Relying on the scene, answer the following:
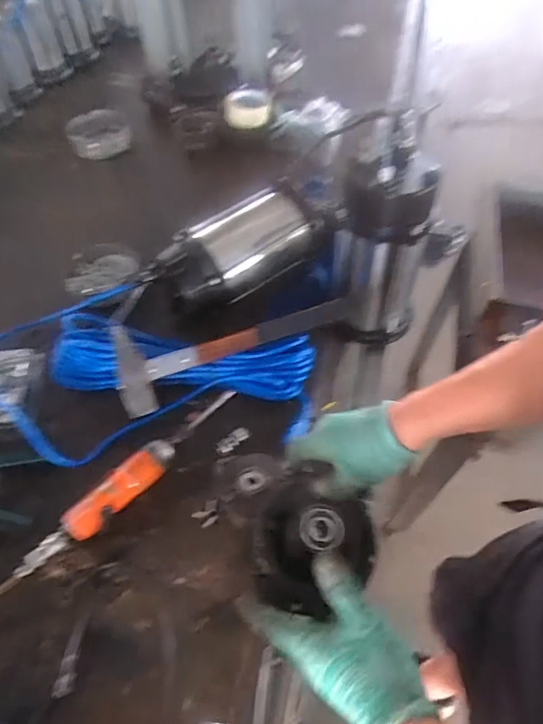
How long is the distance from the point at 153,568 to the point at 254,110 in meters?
0.96

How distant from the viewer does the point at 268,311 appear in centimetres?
82.0

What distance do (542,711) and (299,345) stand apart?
0.47 m

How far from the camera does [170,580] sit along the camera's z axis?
52.9cm

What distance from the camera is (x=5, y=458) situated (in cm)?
60.7

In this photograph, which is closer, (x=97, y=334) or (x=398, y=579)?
(x=97, y=334)

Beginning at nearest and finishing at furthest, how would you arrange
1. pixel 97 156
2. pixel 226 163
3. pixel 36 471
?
pixel 36 471
pixel 97 156
pixel 226 163

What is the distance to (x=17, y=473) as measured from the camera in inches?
23.70

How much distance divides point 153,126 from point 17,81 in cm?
45.0

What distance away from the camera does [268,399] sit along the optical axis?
2.183ft

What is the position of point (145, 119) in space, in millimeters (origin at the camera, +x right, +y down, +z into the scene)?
(-300, -575, 1107)

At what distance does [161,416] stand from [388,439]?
1.073 feet

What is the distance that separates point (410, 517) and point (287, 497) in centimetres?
95.2

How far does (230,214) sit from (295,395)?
12.23 inches

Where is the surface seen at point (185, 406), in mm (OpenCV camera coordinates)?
(-121, 62, 654)

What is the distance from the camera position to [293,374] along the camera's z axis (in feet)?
2.17

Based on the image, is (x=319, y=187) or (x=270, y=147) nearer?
(x=319, y=187)

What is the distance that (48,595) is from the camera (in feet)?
1.73

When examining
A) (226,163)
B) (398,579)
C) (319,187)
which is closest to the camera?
(319,187)

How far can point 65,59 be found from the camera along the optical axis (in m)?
1.33

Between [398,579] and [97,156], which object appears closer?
[97,156]

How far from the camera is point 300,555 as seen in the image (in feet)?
1.61

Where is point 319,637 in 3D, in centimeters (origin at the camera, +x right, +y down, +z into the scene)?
(3.9, 22.4, 37.9)
